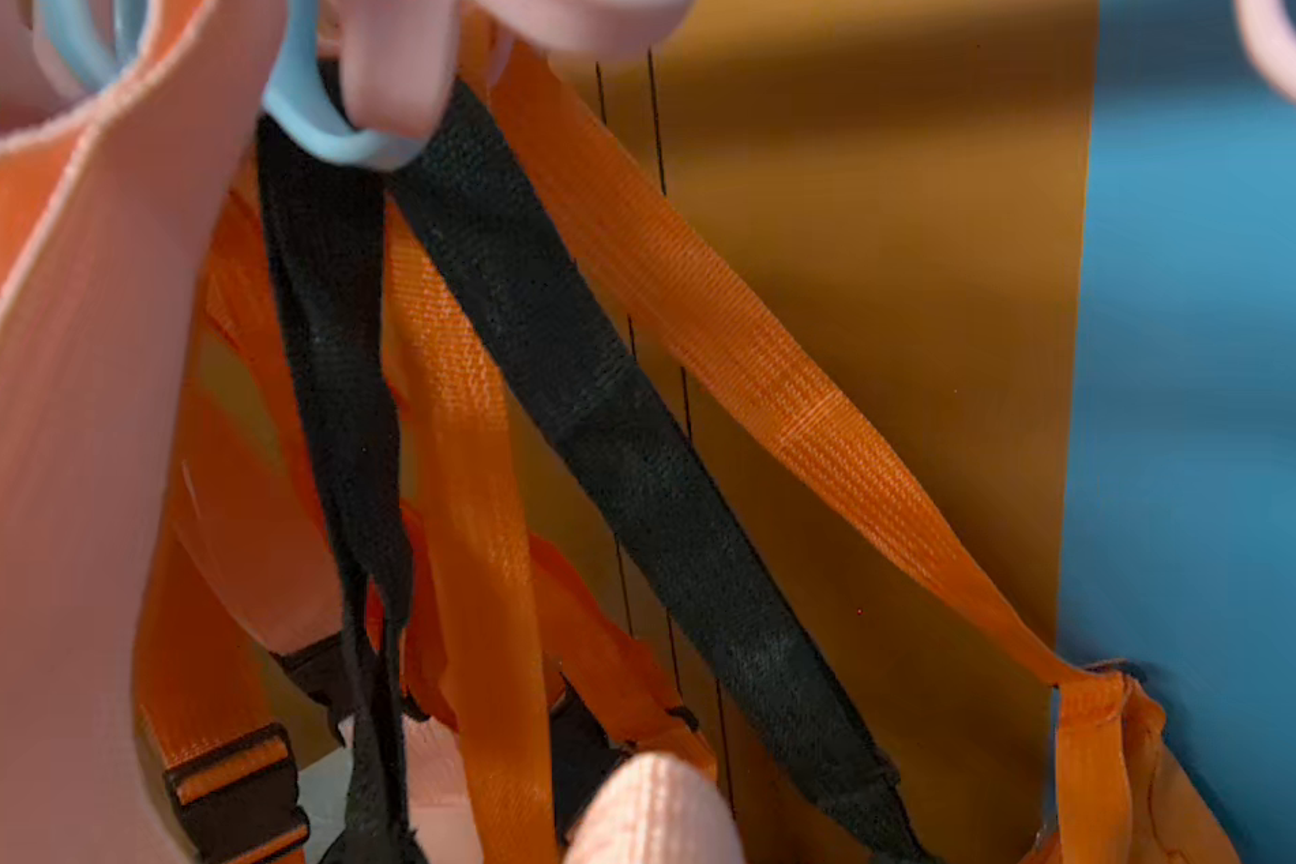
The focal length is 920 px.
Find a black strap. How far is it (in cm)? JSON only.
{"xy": [469, 202], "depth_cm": 16.9}
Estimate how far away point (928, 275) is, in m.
0.365
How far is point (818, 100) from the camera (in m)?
0.367
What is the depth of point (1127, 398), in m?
0.333
